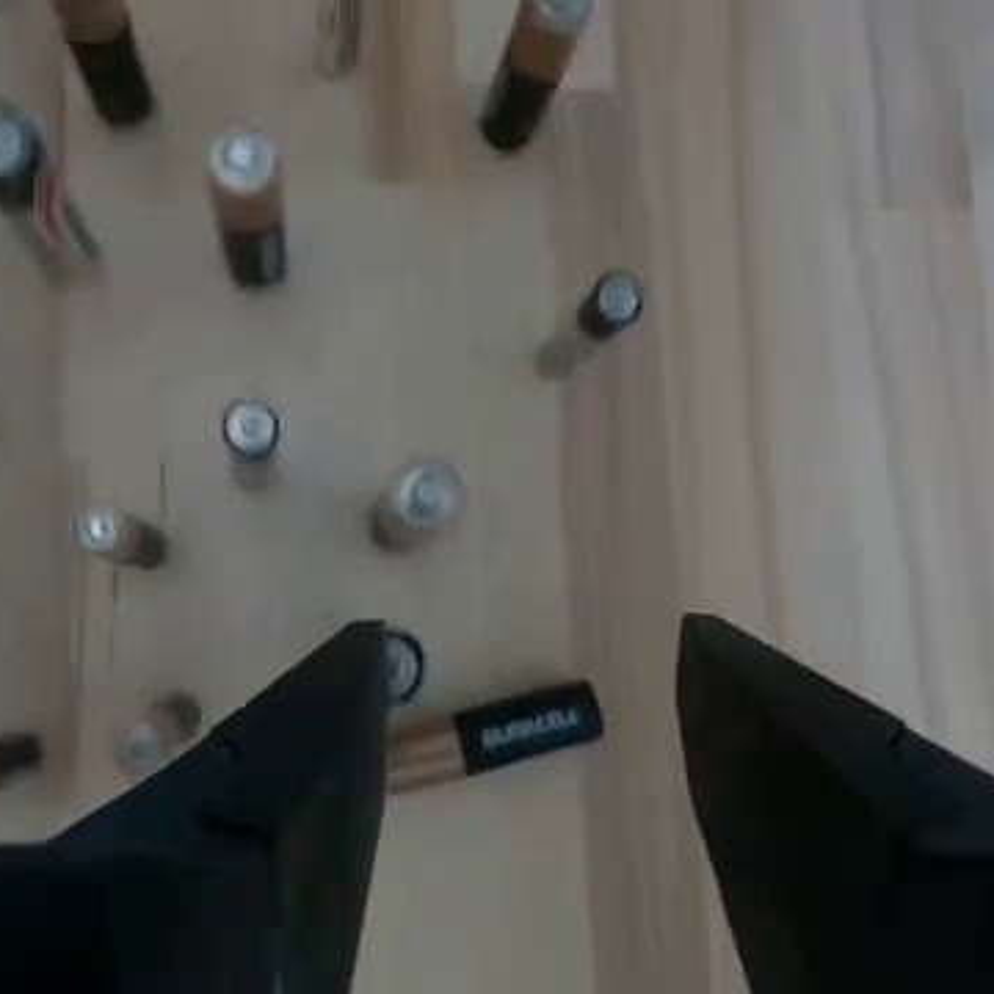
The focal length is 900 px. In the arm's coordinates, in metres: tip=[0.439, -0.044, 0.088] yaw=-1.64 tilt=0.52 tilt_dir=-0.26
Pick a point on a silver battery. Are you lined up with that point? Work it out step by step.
Silver battery: at (418, 506)
Where the gripper would land: (430, 650)
Gap right in the picture ≈ -0.008 m
Gap up in the picture ≈ 0.025 m
Picture right, in the arm's axes = (cos(yaw), sin(yaw)) = (cos(-1.64), sin(-1.64)) = (-0.069, -0.998)
Picture up, in the arm's axes = (-sin(yaw), cos(yaw)) = (0.998, -0.069)
Move = gap right · picture right + gap up · picture up = -0.008 · (-0.069, -0.998) + 0.025 · (0.998, -0.069) = (0.026, 0.006) m
Goal = tip + move = (0.439, -0.044) + (0.026, 0.006) = (0.465, -0.038) m
Length of the move = √(0.026² + 0.006²) = 0.027 m
Lined up (within 0.02 m)? 0.027 ≥ 0.02, so no
